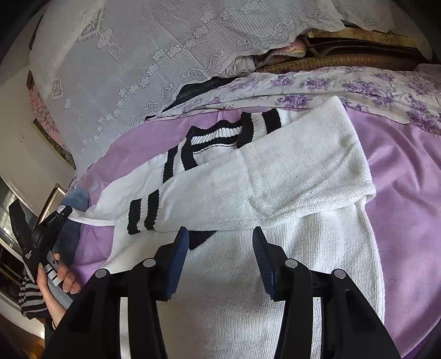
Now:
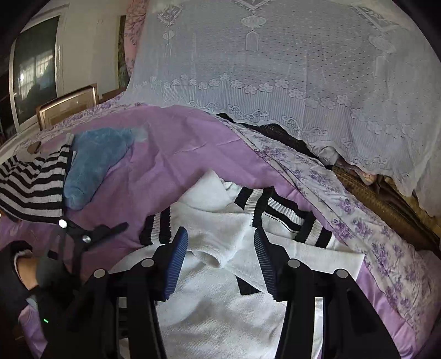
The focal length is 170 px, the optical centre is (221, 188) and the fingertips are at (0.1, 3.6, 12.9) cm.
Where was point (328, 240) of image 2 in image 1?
[278, 119]
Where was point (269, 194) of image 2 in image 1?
[191, 135]
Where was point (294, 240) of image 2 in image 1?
[236, 149]
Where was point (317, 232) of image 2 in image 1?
[261, 122]
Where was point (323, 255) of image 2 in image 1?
[281, 136]
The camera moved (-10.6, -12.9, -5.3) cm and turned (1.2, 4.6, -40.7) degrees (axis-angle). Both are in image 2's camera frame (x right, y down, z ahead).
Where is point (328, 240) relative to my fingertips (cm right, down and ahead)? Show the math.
Match in image 1: (278, 119)
Lens distortion: too large to triangulate
Estimated depth ~ 28.0 cm
Right of the camera ~ 21.2 cm
Down from the camera ~ 10.5 cm
Offset = (right, down, depth) - fingertips = (21.2, 10.5, 28.0) - (0.1, 3.6, 12.9) = (21.1, 6.9, 15.1) cm
Would closing now pinch that exact spot? no
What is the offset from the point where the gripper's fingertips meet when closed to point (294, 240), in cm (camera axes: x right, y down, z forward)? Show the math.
Match in image 1: (236, 149)
Lens distortion: too large to triangulate
Estimated depth ~ 29.5 cm
Right of the camera ~ 14.0 cm
Down from the camera ~ 10.0 cm
Offset = (right, down, depth) - fingertips = (14.0, 10.0, 29.5) - (0.1, 3.6, 12.9) = (13.9, 6.4, 16.6) cm
Would closing now pinch that exact spot? no
